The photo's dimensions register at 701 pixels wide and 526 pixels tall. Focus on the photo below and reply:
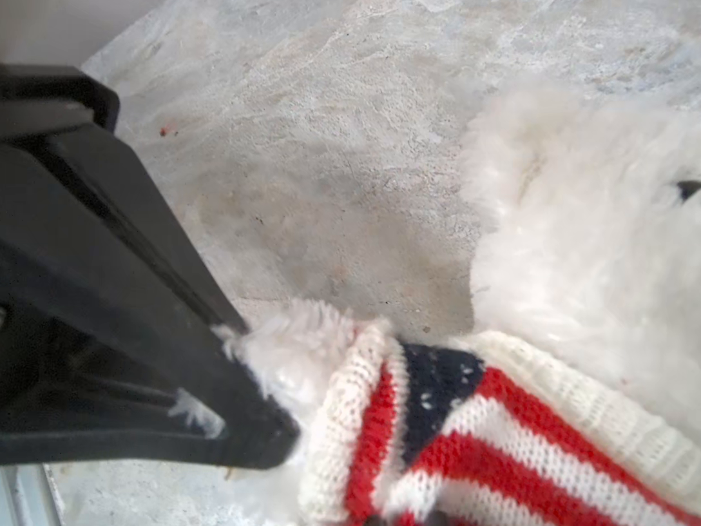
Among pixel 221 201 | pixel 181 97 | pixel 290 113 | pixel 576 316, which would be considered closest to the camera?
pixel 576 316

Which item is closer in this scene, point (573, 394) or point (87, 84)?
point (573, 394)

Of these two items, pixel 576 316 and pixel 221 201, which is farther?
pixel 221 201

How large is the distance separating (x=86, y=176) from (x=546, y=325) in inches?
4.65

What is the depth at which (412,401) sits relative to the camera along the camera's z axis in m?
0.097

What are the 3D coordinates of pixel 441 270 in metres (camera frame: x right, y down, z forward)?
(0.053, 0.005, 0.245)

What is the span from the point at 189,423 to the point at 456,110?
26.4 cm

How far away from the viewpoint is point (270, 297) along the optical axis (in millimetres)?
278

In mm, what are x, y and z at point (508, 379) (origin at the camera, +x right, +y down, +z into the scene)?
(39, 27, 102)

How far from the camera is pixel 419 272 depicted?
0.250 metres

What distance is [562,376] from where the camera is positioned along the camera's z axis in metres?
0.106

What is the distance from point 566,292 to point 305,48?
348mm

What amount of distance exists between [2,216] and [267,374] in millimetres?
52

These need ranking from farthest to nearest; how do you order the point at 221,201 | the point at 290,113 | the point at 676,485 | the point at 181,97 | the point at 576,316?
the point at 181,97
the point at 290,113
the point at 221,201
the point at 576,316
the point at 676,485

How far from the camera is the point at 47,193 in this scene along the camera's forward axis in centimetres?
8.7

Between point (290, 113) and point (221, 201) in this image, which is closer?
point (221, 201)

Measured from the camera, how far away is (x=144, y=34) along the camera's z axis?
0.508 meters

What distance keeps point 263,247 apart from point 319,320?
0.668 feet

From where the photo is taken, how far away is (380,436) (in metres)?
0.094

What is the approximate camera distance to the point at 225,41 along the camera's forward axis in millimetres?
447

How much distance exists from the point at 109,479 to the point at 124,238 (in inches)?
8.42

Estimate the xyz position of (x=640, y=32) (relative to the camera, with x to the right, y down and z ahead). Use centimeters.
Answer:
(19.5, -14.4, 28.1)

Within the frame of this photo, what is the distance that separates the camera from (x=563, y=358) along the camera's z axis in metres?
0.113
